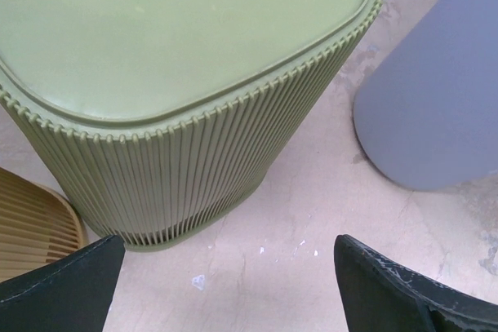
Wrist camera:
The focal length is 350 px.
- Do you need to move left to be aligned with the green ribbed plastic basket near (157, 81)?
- Yes
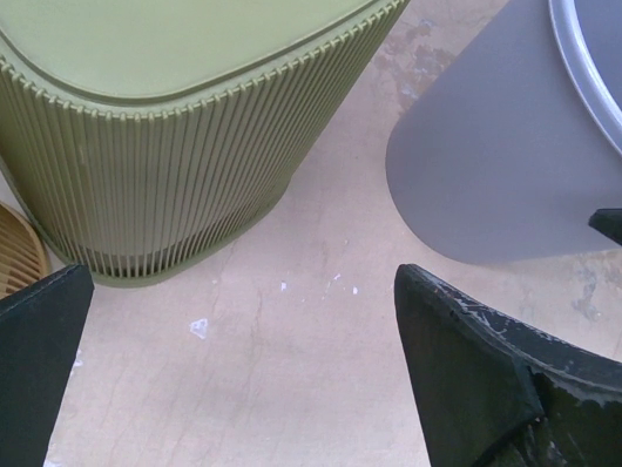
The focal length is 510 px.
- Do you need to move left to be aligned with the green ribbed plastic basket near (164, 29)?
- Yes
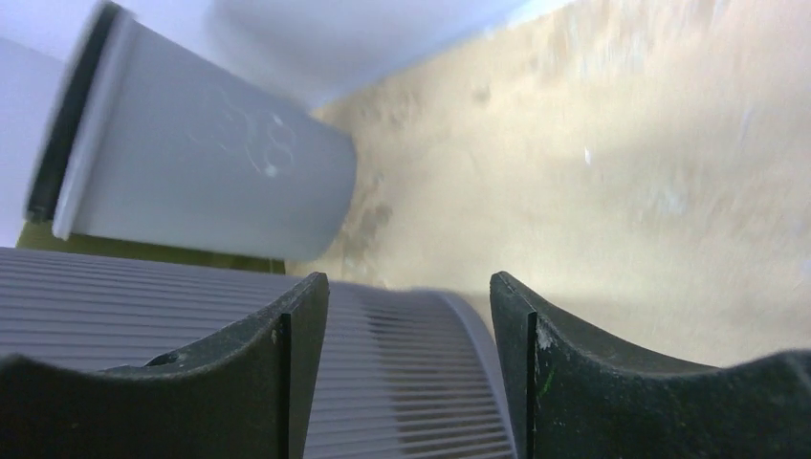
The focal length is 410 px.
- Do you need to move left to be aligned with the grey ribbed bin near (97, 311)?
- Yes
